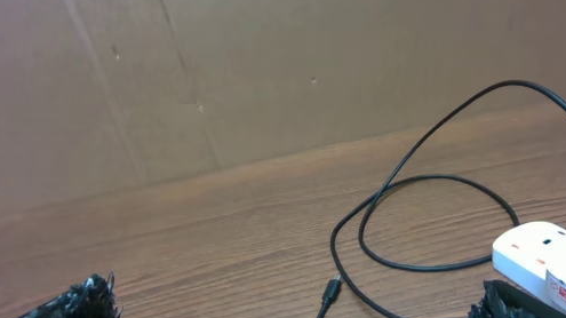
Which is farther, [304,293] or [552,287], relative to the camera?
[304,293]

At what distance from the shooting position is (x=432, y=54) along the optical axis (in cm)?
57.6

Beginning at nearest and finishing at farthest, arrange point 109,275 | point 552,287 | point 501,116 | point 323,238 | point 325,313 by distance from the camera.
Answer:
point 552,287
point 325,313
point 323,238
point 109,275
point 501,116

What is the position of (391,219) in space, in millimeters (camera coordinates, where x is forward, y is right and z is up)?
(412, 123, -68)

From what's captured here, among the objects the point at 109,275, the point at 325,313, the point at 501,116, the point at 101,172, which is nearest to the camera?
the point at 325,313

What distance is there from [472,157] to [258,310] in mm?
343

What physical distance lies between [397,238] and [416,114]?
30.5cm

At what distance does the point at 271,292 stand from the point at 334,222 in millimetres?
118

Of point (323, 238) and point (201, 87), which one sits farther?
point (201, 87)

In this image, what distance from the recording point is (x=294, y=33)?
0.575m

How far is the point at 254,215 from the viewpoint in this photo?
1.634ft

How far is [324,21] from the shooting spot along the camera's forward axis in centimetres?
56.4

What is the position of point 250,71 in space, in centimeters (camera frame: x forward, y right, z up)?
(60.4, -5.1, 14.1)

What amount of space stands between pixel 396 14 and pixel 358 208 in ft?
1.020

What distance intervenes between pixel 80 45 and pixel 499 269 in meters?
0.645

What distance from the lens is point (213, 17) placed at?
0.573 meters

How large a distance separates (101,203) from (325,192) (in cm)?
41.4

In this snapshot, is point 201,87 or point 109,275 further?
point 201,87

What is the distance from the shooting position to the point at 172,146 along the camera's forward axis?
66.4 cm

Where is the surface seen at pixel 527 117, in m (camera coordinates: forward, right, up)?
(0.545, 0.375, 0.064)

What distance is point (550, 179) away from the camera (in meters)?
0.399

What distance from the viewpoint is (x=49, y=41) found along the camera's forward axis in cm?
60.1

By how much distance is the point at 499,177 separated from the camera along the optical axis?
427 millimetres
